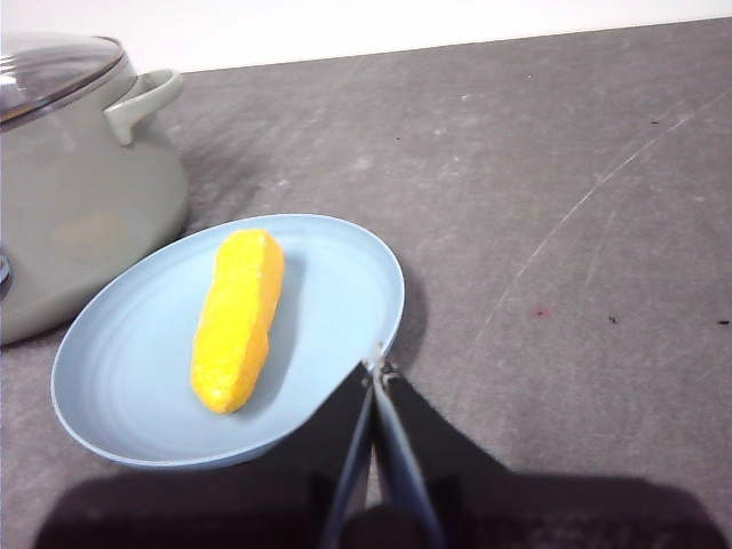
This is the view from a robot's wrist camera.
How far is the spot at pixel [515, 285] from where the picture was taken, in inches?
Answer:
around 12.3 in
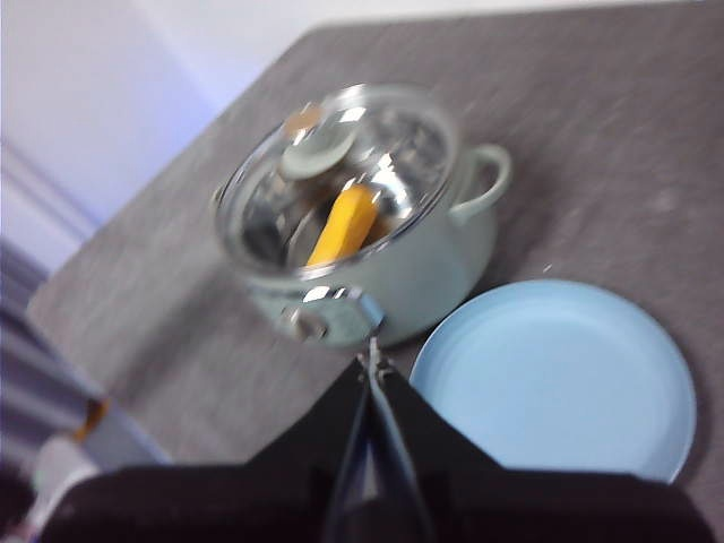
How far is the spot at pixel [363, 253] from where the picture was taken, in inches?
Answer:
around 14.9 in
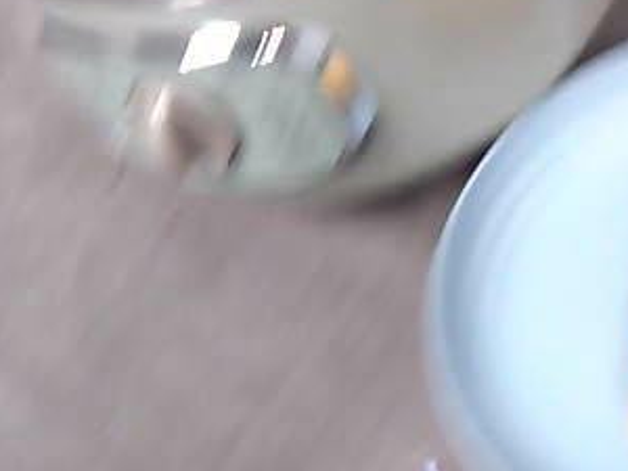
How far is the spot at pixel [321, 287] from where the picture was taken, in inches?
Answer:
around 15.5 in
